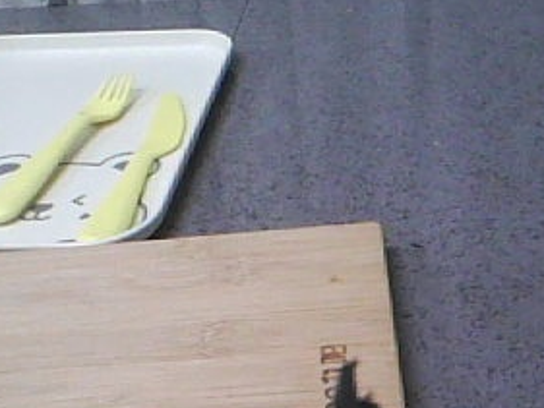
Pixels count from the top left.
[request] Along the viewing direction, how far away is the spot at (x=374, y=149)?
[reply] 52.1 centimeters
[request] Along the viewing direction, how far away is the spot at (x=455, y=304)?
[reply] 39.8 centimeters
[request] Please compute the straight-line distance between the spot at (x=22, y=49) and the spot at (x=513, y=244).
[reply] 40.2 centimeters
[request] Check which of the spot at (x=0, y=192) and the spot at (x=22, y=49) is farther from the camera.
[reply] The spot at (x=22, y=49)
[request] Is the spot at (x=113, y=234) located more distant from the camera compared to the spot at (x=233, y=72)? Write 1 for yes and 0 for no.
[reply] 0
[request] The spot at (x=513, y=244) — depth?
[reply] 43.1 centimeters
